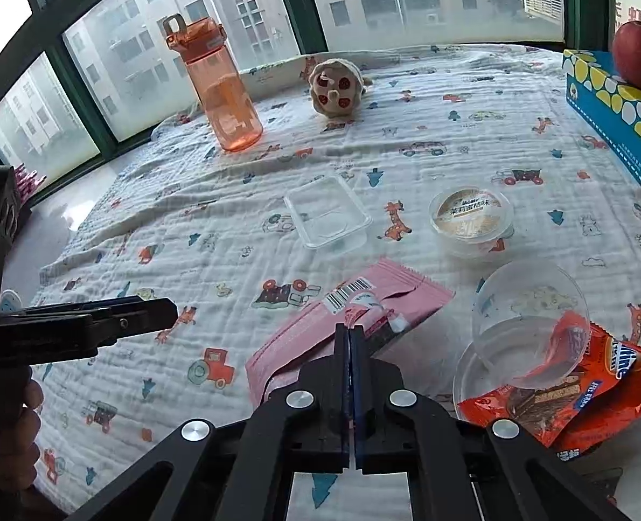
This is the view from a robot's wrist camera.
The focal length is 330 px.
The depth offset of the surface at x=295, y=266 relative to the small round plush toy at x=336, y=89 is -0.132 m.
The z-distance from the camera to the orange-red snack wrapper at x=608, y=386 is 0.101 m.
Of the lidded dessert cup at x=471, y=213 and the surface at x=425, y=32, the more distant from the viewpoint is the surface at x=425, y=32.
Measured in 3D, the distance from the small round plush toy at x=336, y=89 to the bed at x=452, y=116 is 0.163 m.
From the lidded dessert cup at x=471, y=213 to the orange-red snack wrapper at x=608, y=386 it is 0.161 m.
